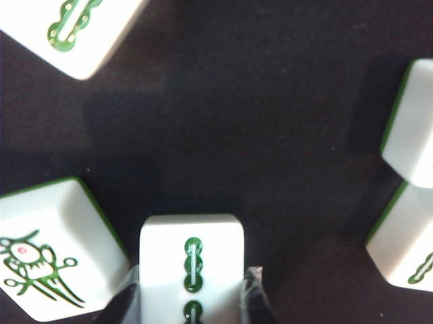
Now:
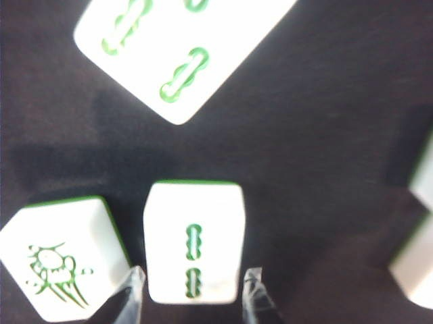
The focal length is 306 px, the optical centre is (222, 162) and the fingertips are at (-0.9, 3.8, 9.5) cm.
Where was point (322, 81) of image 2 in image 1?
[268, 29]
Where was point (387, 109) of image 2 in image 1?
[348, 62]
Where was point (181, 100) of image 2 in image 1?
[78, 47]
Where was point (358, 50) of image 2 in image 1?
out of view
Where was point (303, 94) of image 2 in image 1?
[248, 47]
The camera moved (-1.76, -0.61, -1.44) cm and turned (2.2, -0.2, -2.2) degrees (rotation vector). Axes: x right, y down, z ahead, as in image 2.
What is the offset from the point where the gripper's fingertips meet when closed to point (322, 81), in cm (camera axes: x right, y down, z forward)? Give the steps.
In image 1: (268, 29)
Lens distortion: small
Corrected for the turn = (268, 29) rotated by (-2.2, 0.2, 2.2) degrees = (273, 45)
Disparity in x = 273 - 322 = -49 px
Pixels from centre = 273 - 222 = 51 px
Depth = (focal length · move right - pixels from centre · move ahead) / disparity = (306 · (-1.76) - 51 · (-1.44)) / (-49) = (-538.56 - (-73.44)) / (-49) = -465.12 / (-49) = 9.5 cm
Right of the camera = (x - centre x) · depth / focal length = (322 - 222) · 9.5 / 306 = 3.1 cm
Down from the camera = (y - centre y) · depth / focal length = (81 - 162) · 9.5 / 306 = -2.5 cm
Offset = (right, down, depth) - fingertips = (3.1, -2.5, 9.5) - (-0.9, 3.8, 9.5) = (4.0, -6.3, 0.0) cm
Between the fingers? no
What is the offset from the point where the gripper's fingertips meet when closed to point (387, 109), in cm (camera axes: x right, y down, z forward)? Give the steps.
In image 1: (348, 62)
Lens distortion: small
Corrected for the turn = (348, 62) rotated by (-2.2, 0.2, 2.2) degrees = (351, 80)
Disparity in x = 351 - 387 = -36 px
Pixels from centre = 351 - 222 = 129 px
Depth = (focal length · move right - pixels from centre · move ahead) / disparity = (306 · (-1.76) - 129 · (-1.44)) / (-36) = (-538.56 - (-185.76)) / (-36) = -352.8 / (-36) = 9.8 cm
Right of the camera = (x - centre x) · depth / focal length = (387 - 222) · 9.8 / 306 = 5.3 cm
Down from the camera = (y - centre y) · depth / focal length = (109 - 162) · 9.8 / 306 = -1.7 cm
Offset = (right, down, depth) - fingertips = (5.3, -1.7, 9.8) - (-0.9, 3.8, 9.5) = (6.2, -5.5, 0.3) cm
Between the fingers? no
